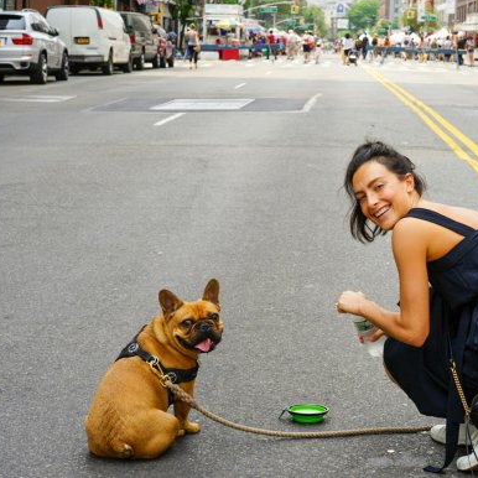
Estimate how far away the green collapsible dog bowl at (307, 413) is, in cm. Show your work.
Edges: (280, 414), (327, 414)
True span ≈ 18.5 cm
Apparent span = 327 - 280 = 47 px
Focal length ≈ 1150 px
Distance from the camera = focal length * true span / apparent span = 1150 * 18.5 / 47 = 452.7 cm
